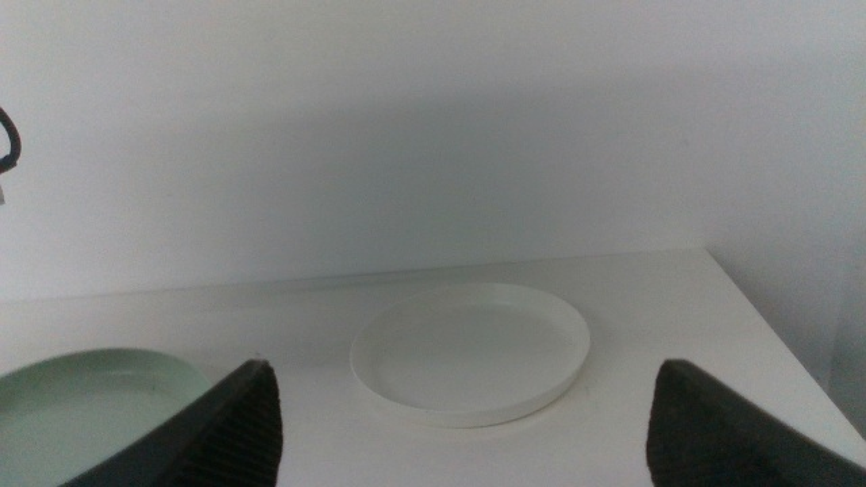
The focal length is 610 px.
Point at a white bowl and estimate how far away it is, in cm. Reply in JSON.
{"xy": [471, 351], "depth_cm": 48.6}
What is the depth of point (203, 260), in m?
0.673
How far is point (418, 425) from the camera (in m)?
0.412
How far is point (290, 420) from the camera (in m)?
0.434
